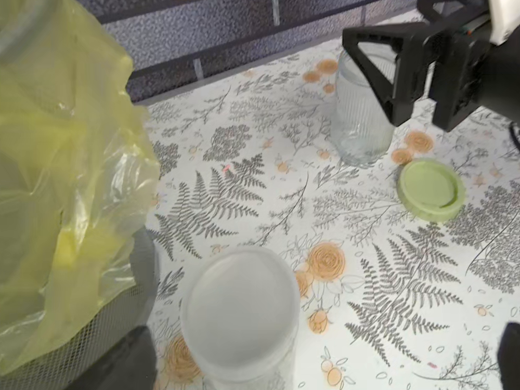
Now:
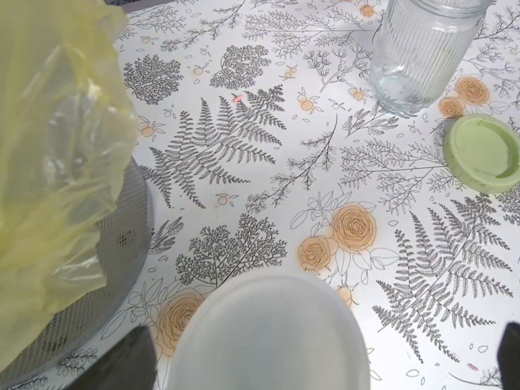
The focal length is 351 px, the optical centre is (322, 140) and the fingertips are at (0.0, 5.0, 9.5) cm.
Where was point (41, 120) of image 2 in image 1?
[109, 168]
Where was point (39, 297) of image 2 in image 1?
[96, 288]
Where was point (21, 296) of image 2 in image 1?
[88, 281]
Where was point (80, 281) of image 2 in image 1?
[119, 281]
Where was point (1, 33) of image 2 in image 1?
[89, 125]
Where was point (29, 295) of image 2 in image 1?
[92, 281]
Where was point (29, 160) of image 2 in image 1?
[103, 189]
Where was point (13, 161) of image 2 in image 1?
[96, 189]
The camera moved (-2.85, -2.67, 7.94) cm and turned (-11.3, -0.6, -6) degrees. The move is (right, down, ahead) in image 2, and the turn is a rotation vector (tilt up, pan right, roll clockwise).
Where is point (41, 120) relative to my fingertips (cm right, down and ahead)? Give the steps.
Match in image 1: (109, 168)
Lens distortion: small
Corrected for the turn = (109, 168) rotated by (11.3, 0.6, 6) degrees = (114, 76)
Disparity in x = 114 - 41 = 73 px
Pixels from centre = 114 - 322 = -208 px
Depth = (focal length × move right - pixels from centre × move ahead) / disparity = (351 × (-2.85) - (-208) × 7.94) / 73 = (-1000.35 - (-1651.52)) / 73 = 651.17 / 73 = 8.9 cm
Right of the camera = (x - centre x) × depth / focal length = (41 - 322) × 8.9 / 351 = -7.1 cm
Down from the camera = (y - centre y) × depth / focal length = (120 - 140) × 8.9 / 351 = -0.5 cm
From the fingertips = (right, down, depth) - fingertips = (-7.1, -0.5, 8.9) - (0.0, 5.0, 9.5) = (-7.1, -5.5, -0.6) cm
Would closing now pinch that exact spot? no
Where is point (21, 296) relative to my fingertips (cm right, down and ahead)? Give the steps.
Match in image 1: (88, 281)
Lens distortion: small
Corrected for the turn = (88, 281) rotated by (11.3, 0.6, 6) degrees = (96, 182)
Disparity in y = 182 - 296 = -114 px
Pixels from centre = 182 - 140 = 42 px
Depth = (focal length × move down - pixels from centre × move ahead) / disparity = (351 × (-2.67) - 42 × 7.94) / (-114) = (-937.17 - 333.48) / (-114) = -1270.65 / (-114) = 11.1 cm
Right of the camera ≈ -9.6 cm
Down from the camera ≈ 4.6 cm
From the fingertips = (right, down, depth) - fingertips = (-9.6, 4.6, 11.1) - (0.0, 5.0, 9.5) = (-9.6, -0.4, 1.6) cm
Would closing now pinch that exact spot? no
